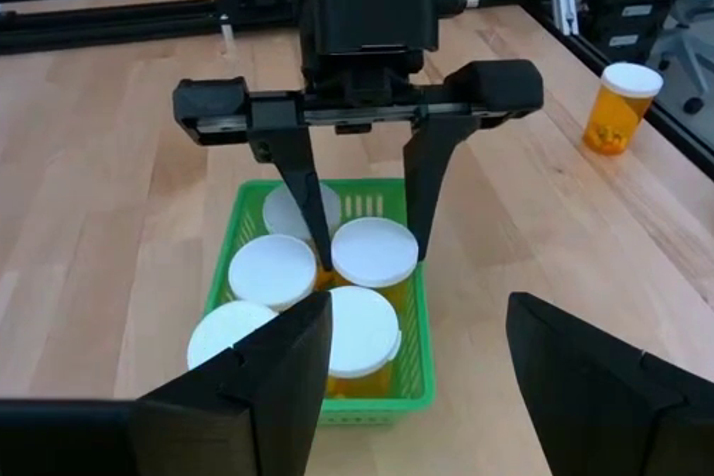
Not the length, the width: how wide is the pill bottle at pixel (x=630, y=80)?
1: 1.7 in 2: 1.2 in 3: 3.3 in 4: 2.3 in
1: 1.7 in

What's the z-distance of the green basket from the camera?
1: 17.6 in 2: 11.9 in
2: 11.9 in

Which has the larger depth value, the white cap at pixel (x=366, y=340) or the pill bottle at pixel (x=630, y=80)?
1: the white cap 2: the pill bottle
2: the pill bottle

